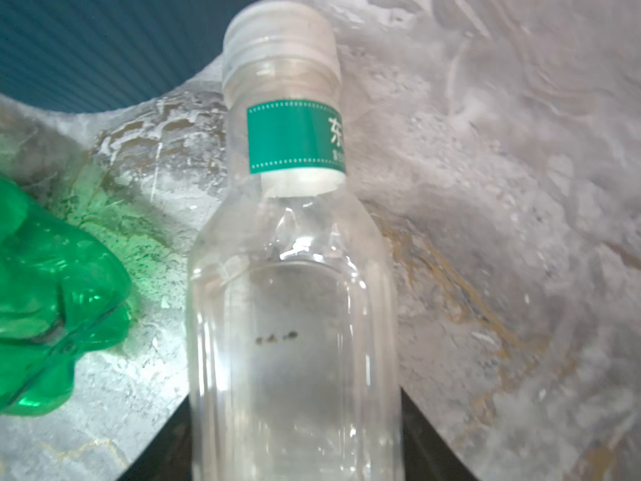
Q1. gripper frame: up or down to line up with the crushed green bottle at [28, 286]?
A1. Shift up.

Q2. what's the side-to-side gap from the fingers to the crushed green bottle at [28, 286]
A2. 8.1 cm to the left or so.

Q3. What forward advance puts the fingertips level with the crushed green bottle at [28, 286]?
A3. Still 0.7 cm.

